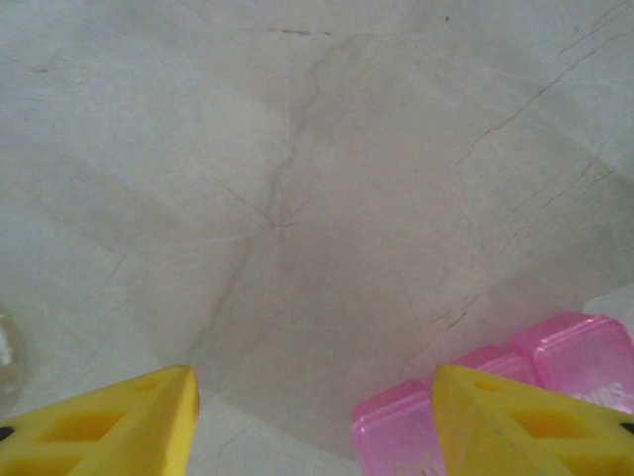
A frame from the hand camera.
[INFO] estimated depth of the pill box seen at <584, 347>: 11.4 centimeters
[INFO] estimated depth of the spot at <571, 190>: 13.5 centimeters
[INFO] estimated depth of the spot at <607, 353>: 11.4 centimeters
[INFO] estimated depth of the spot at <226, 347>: 13.3 centimeters
